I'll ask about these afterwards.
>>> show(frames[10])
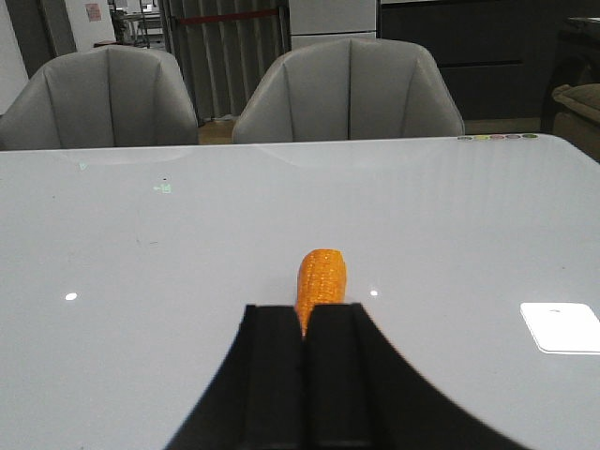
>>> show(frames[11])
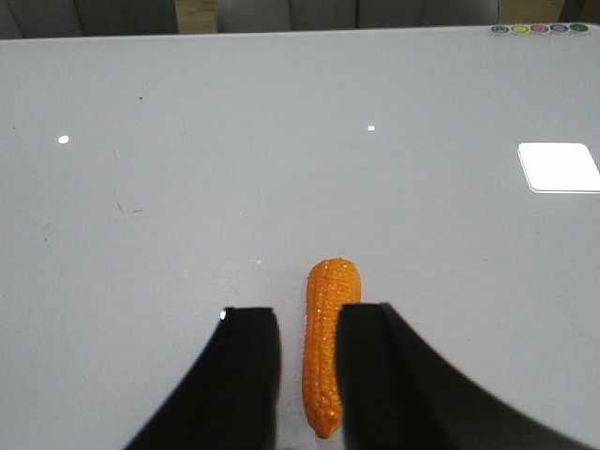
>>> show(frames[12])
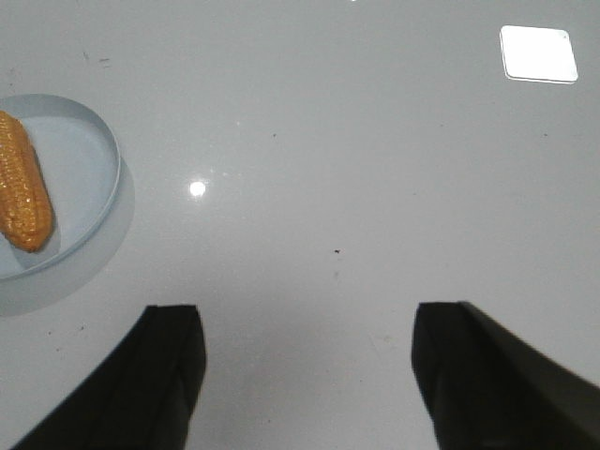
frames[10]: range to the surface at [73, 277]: 490 mm.
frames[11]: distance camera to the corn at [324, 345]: 329 mm.
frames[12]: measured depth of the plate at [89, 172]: 418 mm.
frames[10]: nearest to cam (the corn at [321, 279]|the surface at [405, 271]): The corn at [321, 279].
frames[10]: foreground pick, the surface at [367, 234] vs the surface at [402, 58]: The surface at [367, 234].
